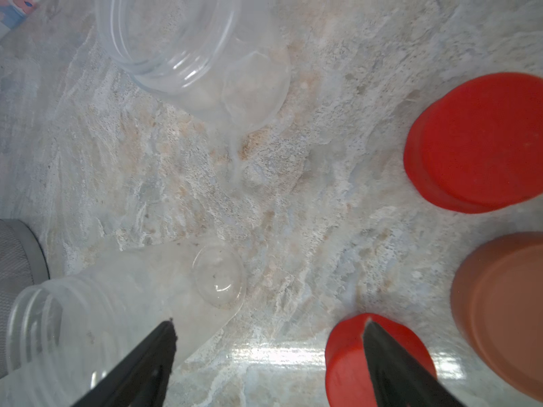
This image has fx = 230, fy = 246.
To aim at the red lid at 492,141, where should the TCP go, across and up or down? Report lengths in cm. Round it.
right: 11 cm, up: 6 cm
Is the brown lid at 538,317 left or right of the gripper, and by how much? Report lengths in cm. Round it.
right: 14 cm
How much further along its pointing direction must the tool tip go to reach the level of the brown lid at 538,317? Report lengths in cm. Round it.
about 2 cm
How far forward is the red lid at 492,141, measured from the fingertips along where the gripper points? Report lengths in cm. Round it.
about 6 cm
